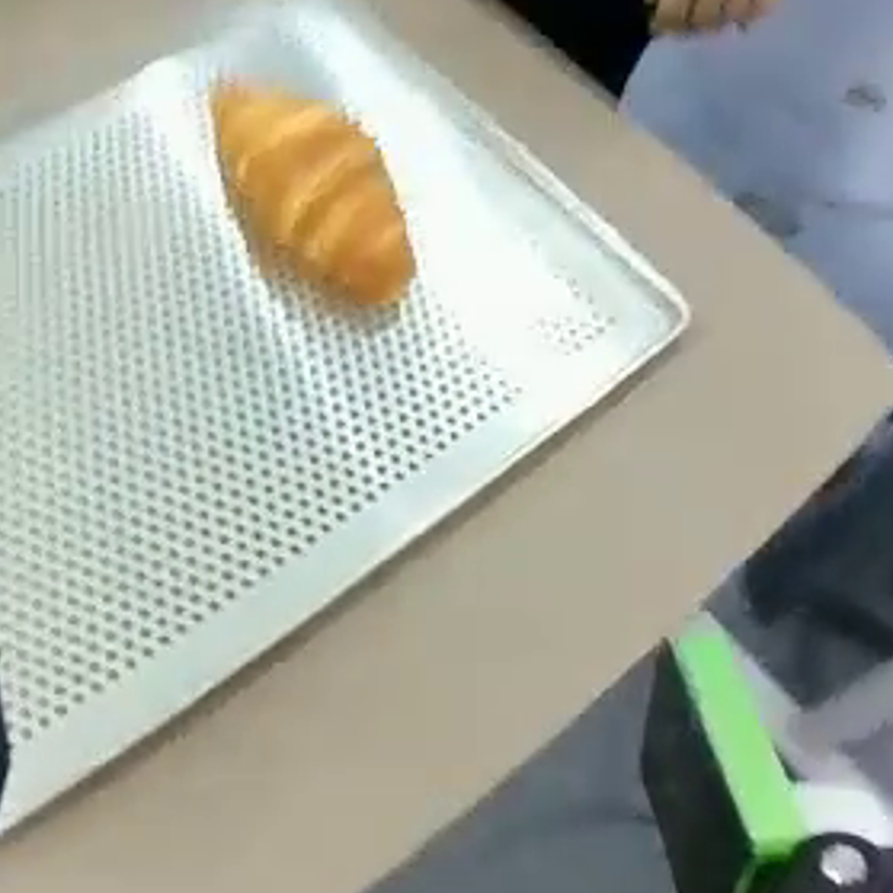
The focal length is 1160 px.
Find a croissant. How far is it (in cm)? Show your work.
Pixel: (312, 187)
Endpoints: (270, 87), (357, 311)
Apparent span = sqrt((357 - 270)^2 + (311 - 87)^2) = 240 px
True span: about 11.8 cm
Depth = focal length * true span / apparent span = 1160 * 11.8 / 240 = 57.0 cm
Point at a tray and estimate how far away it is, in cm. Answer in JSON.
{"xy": [100, 430], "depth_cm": 49.6}
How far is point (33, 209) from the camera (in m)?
0.560
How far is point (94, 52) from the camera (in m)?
0.629
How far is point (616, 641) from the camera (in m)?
0.462
